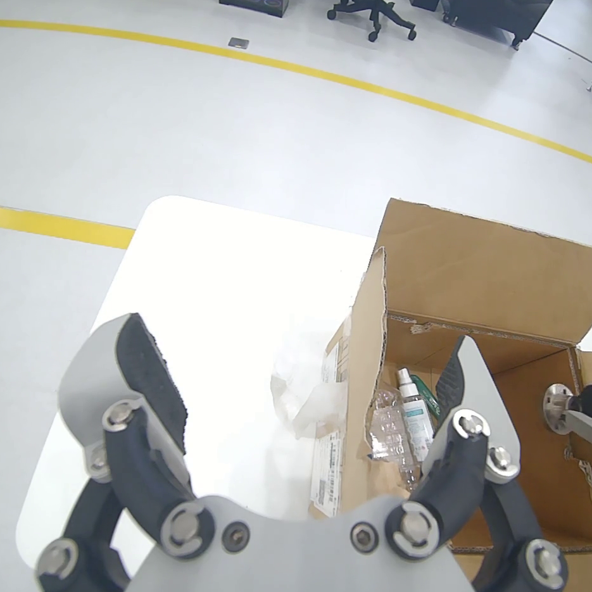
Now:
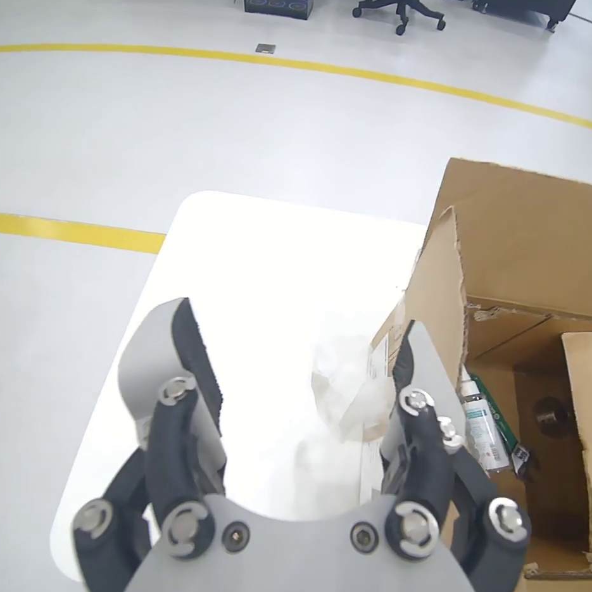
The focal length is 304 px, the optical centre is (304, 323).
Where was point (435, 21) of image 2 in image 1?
[406, 30]
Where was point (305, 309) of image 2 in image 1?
[266, 316]
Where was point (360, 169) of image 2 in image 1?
[328, 173]
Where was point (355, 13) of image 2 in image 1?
[330, 15]
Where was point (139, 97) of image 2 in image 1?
[105, 83]
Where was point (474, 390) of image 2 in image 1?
[414, 392]
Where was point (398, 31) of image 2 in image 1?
[370, 37]
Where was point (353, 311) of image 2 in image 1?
[311, 318]
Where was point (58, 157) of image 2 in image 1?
[15, 142]
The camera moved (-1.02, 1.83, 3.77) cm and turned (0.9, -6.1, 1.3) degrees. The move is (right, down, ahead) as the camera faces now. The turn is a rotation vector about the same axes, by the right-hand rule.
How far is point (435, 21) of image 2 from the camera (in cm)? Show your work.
In image 1: (406, 30)
Lens distortion: too large to triangulate
Estimated depth ≈ 213.6 cm
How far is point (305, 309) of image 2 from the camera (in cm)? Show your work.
In image 1: (266, 316)
Lens distortion: small
Corrected for the turn = (266, 316) rotated by (-0.9, 6.1, -1.3) degrees = (298, 321)
Disparity in y = 321 - 309 = 12 px
Pixels from centre = 321 - 323 = -2 px
Depth = (focal length · move down - pixels from centre · move ahead) / disparity = (304 · 1.83 - (-2) · 3.77) / 12 = (556.32 - (-7.54)) / 12 = 563.86 / 12 = 47.0 cm
